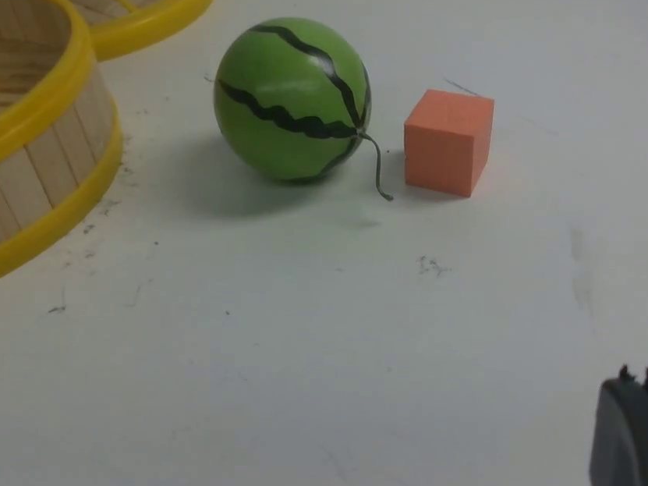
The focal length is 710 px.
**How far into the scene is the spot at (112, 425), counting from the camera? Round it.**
roughly 28 cm

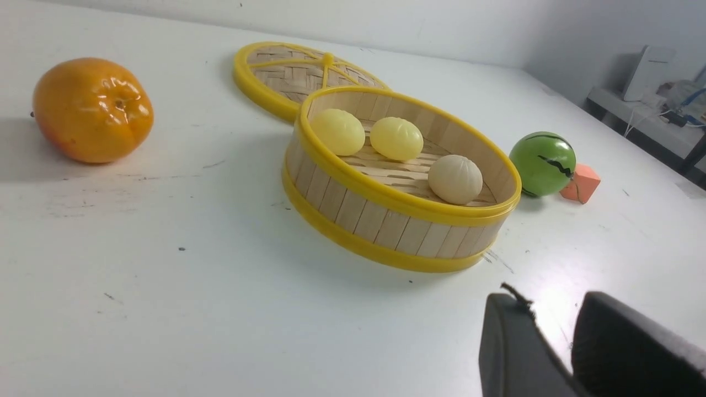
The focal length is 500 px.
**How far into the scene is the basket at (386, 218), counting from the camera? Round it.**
roughly 39 cm

